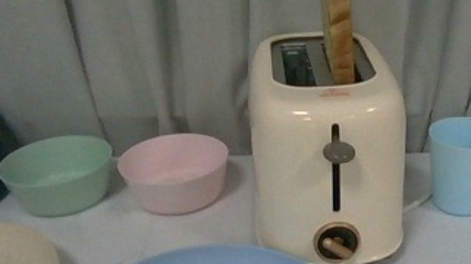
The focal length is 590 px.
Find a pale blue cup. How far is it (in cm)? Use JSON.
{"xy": [464, 178], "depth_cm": 57.3}
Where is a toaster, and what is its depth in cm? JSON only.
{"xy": [326, 138], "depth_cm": 45.2}
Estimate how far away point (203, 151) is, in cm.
66.9
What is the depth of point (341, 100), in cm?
45.8
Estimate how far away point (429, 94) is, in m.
0.67
